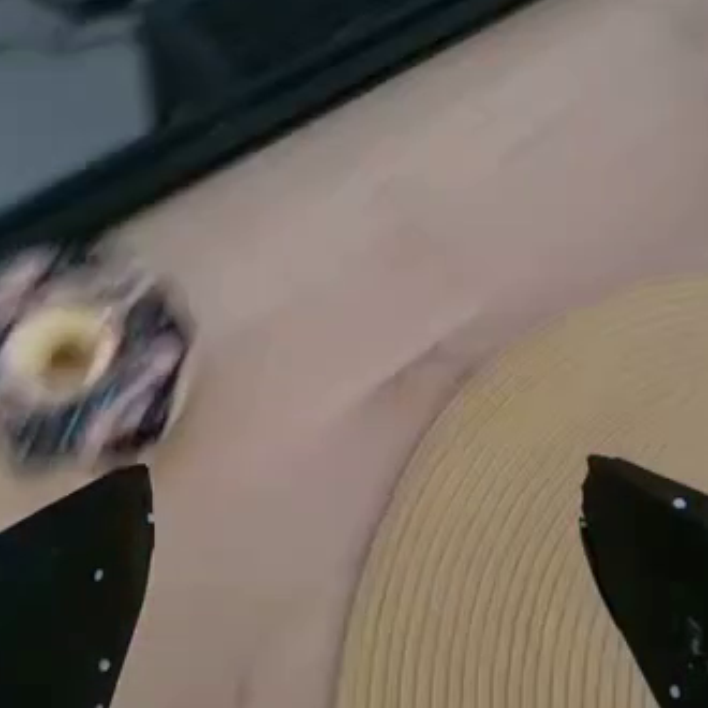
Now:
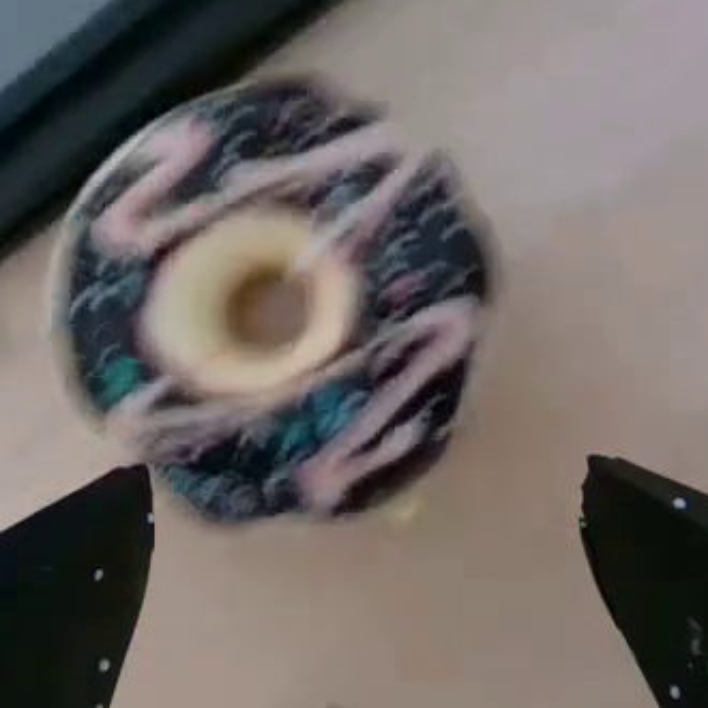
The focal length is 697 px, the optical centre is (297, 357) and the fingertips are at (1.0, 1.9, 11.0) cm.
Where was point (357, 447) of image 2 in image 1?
[113, 416]
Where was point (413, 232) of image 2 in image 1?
[146, 316]
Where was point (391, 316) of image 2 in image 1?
[134, 353]
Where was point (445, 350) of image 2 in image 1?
[160, 367]
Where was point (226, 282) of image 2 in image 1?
[48, 341]
